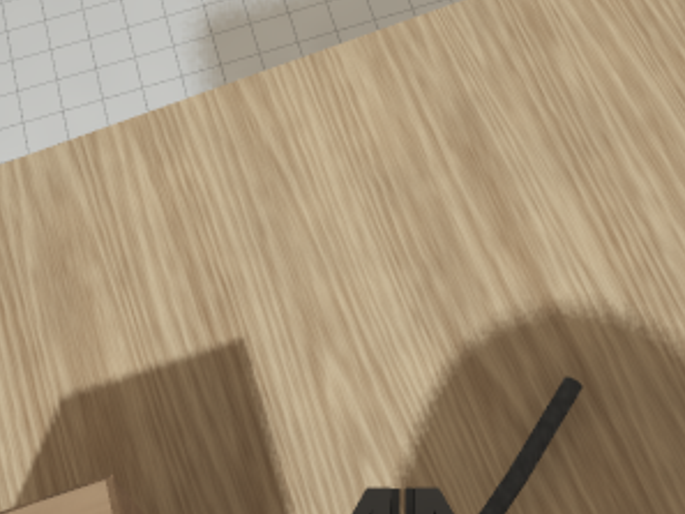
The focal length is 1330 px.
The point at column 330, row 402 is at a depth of 0.368 m.
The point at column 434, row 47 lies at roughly 0.420 m from the camera.
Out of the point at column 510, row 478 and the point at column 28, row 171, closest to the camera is the point at column 510, row 478.
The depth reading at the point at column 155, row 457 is 0.367 m.
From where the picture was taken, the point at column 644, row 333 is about 0.366 m away.
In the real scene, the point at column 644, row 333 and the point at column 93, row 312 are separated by 0.158 m, point to point.
